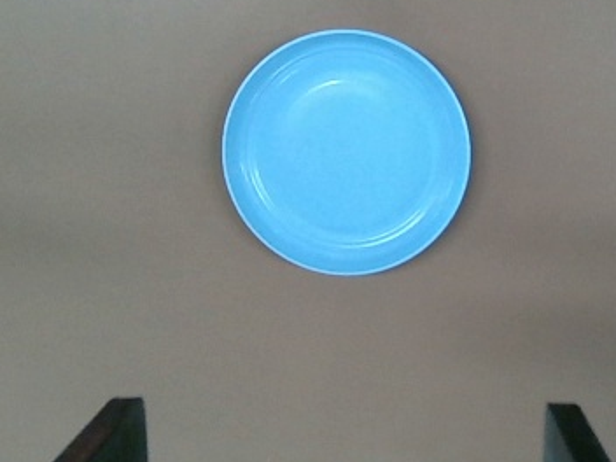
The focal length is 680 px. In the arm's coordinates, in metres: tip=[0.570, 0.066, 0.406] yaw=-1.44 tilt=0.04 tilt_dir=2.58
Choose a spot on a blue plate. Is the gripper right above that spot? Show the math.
Blue plate: pixel (347, 133)
Where the gripper would land: (391, 173)
Gap right in the image ≈ -0.036 m
Gap up in the image ≈ 0.033 m
Image right, in the arm's axes = (cos(yaw), sin(yaw)) = (cos(-1.44), sin(-1.44)) = (0.130, -0.991)
Image up, in the arm's axes = (-sin(yaw), cos(yaw)) = (0.991, 0.130)
Move = gap right · image right + gap up · image up = -0.036 · (0.130, -0.991) + 0.033 · (0.991, 0.130) = (0.028, 0.040) m
Target = tip + move = (0.570, 0.066) + (0.028, 0.040) = (0.598, 0.106) m
Distance to move = √(0.028² + 0.040²) = 0.049 m
Lined up (within 0.02 m)? 0.049 ≥ 0.02, so no
